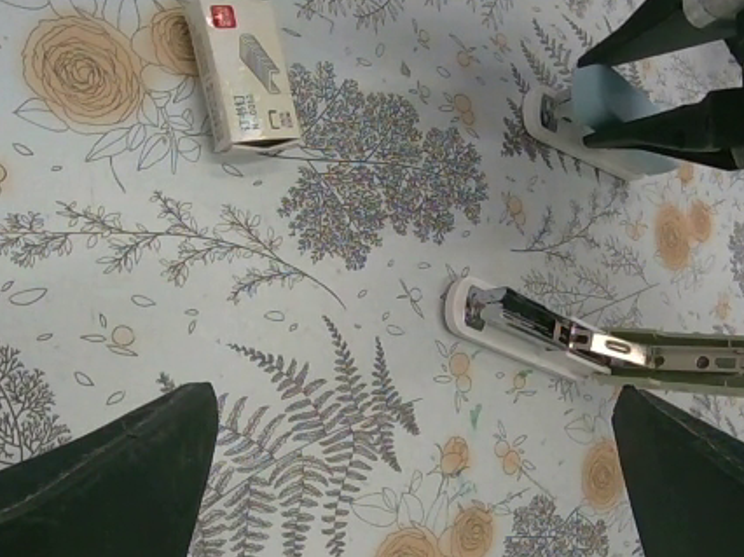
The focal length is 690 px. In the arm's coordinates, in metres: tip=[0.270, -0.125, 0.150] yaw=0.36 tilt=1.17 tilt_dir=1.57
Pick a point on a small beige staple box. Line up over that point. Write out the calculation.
Small beige staple box: at (236, 42)
Going straight down, the gripper lands at: (188, 410)
Offset right in the picture ~ -0.001 m
Offset up in the picture ~ 0.134 m
Picture right, in the arm's axes = (cos(yaw), sin(yaw)) = (cos(0.36), sin(0.36)) = (0.936, 0.352)
Picture up, in the arm's axes = (-sin(yaw), cos(yaw)) = (-0.352, 0.936)
Move = offset right * picture right + offset up * picture up = -0.001 * (0.936, 0.352) + 0.134 * (-0.352, 0.936) = (-0.048, 0.125) m
Goal = tip + move = (0.270, -0.125) + (-0.048, 0.125) = (0.222, 0.000) m
Distance to move = sqrt((-0.048)**2 + 0.125**2) = 0.134 m
Lined up before the move (within 0.02 m)? 0.134 >= 0.02, so no
